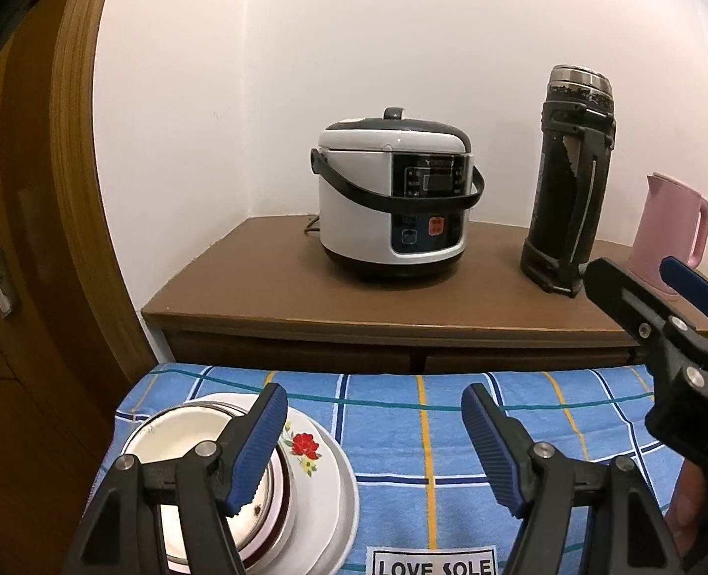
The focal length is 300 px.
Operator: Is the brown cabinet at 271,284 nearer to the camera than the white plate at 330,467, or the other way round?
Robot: That would be the white plate.
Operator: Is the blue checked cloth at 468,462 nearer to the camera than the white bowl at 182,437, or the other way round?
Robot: That would be the white bowl.
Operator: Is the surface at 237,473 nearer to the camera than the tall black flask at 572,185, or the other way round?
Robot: That would be the surface at 237,473.
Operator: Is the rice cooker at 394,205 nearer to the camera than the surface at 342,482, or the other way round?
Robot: That would be the surface at 342,482.
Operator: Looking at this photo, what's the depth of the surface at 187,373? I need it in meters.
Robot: About 0.313 m.
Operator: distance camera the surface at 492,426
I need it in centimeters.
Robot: About 8.1 cm.
